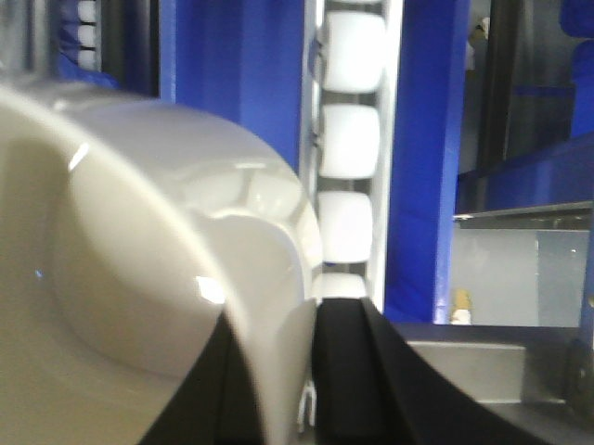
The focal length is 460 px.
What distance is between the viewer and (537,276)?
44.82 inches

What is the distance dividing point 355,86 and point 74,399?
0.504ft

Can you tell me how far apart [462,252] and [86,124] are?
1.107m

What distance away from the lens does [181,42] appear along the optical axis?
54.0 centimetres

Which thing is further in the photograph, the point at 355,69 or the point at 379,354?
the point at 355,69

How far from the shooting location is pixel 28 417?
144 millimetres

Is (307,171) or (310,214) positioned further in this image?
(307,171)

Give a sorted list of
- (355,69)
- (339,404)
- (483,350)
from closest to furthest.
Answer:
(339,404) → (355,69) → (483,350)

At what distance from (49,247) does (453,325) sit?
21.0 centimetres

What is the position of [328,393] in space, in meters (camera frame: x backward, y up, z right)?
(-0.086, -0.035, 0.006)

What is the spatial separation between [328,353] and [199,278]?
0.250ft

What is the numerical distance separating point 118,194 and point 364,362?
103 mm

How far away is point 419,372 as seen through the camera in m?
0.084

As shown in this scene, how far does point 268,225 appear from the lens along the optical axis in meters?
0.103

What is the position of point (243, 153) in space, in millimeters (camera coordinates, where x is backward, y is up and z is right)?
(-108, 13, -12)

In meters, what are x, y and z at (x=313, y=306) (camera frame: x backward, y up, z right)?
(-0.116, -0.025, 0.004)

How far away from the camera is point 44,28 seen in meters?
0.236

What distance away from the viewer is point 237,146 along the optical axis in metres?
0.109

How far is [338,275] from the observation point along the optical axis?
200 millimetres

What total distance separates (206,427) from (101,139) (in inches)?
1.93

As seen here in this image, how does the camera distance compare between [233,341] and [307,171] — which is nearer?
[233,341]

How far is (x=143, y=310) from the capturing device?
162mm

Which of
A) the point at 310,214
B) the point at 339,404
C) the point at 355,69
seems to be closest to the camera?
the point at 339,404
